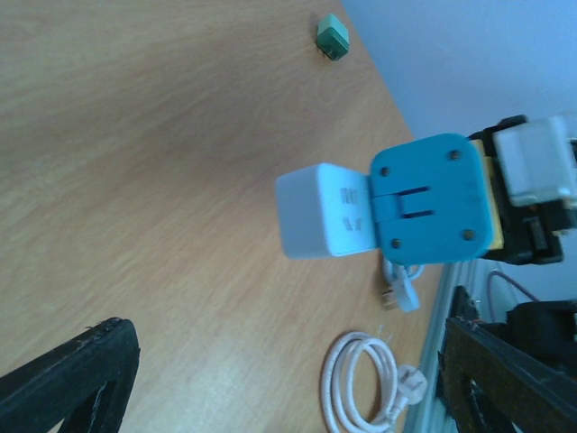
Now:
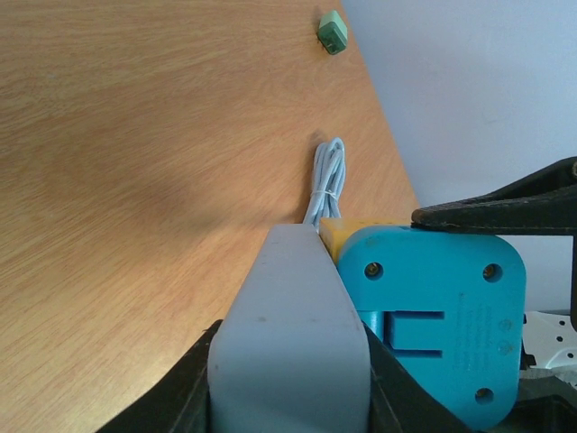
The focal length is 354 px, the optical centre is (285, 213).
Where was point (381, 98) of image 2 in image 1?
[395, 92]
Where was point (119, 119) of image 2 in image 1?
[111, 190]
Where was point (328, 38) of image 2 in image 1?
[328, 45]
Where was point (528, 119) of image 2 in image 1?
[561, 94]
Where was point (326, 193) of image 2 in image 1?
hidden
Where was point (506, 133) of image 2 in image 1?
[536, 112]
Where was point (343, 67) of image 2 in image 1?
[349, 70]
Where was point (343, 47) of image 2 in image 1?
[346, 51]
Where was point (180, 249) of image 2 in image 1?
[189, 310]
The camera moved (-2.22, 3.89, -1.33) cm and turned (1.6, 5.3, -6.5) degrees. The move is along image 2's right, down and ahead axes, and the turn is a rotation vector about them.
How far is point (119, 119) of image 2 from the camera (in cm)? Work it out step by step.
Match in image 1: (111, 190)
Lens distortion: small
With the camera's turn undone = (111, 190) rotated by (-1.6, -5.3, 6.5) degrees = (72, 177)
Disparity in y = 177 - 119 = 58 px
Pixels from centre = 177 - 213 = -36 px
Depth = (focal length * move down - pixels from centre * move ahead) / disparity = (354 * 3.89 - (-36) * (-1.33)) / 58 = (1377.06 - 47.88) / 58 = 1329.18 / 58 = 22.9 cm
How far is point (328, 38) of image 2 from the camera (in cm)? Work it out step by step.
Match in image 1: (328, 45)
Lens distortion: small
With the camera's turn undone = (328, 45) rotated by (-1.6, -5.3, 6.5) degrees = (313, 62)
Disparity in y = 62 - 38 = 24 px
Pixels from centre = 62 - 213 = -151 px
Depth = (focal length * move down - pixels from centre * move ahead) / disparity = (354 * 3.89 - (-151) * (-1.33)) / 24 = (1377.06 - 200.83) / 24 = 1176.23 / 24 = 49.0 cm
